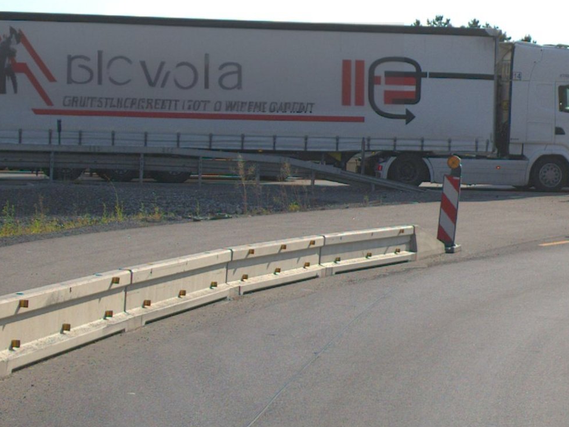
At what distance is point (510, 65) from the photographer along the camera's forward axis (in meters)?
49.5

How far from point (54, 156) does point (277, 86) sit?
6.38 meters

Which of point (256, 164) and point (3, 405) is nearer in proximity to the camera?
point (3, 405)

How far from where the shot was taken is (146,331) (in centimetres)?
1691

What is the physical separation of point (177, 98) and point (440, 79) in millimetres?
6570

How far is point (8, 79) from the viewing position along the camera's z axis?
47281 millimetres

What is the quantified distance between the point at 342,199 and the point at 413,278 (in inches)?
737

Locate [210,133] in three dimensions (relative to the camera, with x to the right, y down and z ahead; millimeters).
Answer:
(-1799, -1929, 48214)

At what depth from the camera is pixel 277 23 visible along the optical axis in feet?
159

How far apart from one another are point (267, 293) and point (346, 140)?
27380 millimetres

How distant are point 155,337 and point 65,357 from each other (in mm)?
2123

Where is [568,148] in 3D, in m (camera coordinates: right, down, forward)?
(7.15, -1.61, 49.92)

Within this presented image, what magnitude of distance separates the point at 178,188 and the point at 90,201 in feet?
8.47

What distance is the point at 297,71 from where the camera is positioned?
48469mm

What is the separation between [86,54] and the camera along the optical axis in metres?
47.6

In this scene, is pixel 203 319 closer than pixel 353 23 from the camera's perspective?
Yes

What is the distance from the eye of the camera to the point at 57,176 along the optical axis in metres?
50.0

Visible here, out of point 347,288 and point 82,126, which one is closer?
point 347,288

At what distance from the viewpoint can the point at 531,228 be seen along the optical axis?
36910 mm

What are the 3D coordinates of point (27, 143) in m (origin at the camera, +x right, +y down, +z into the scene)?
(-5.71, -1.55, 44.41)

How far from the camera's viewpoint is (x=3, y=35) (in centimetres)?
4720

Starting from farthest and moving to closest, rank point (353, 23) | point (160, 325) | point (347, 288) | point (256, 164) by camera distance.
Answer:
point (353, 23) → point (256, 164) → point (347, 288) → point (160, 325)

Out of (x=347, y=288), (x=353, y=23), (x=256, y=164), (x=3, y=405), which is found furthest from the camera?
(x=353, y=23)
